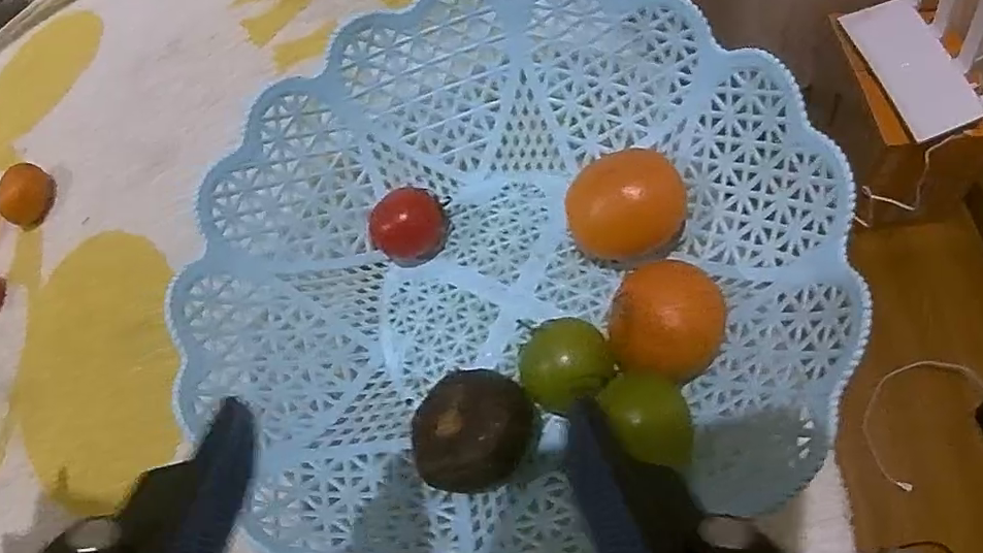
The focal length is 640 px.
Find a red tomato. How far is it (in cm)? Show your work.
Pixel: (408, 220)
Opposite edges: (378, 202), (439, 247)
Apparent size = √((439 - 378)² + (247 - 202)²) = 76 px
Physical size ≈ 2.7 cm
Distance = focal length × physical size / apparent size = 640 × 2.7 / 76 = 22.7 cm
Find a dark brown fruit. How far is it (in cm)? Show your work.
Pixel: (477, 420)
Opposite edges: (473, 369), (473, 491)
Apparent size = 491 - 369 = 122 px
Physical size ≈ 3.7 cm
Distance = focal length × physical size / apparent size = 640 × 3.7 / 122 = 19.4 cm
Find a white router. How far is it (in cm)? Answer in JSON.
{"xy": [936, 98], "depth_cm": 57.9}
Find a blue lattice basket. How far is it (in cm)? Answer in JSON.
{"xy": [477, 94], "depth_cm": 23.8}
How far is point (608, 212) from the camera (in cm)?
19.4
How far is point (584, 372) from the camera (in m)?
0.176
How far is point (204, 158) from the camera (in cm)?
30.9
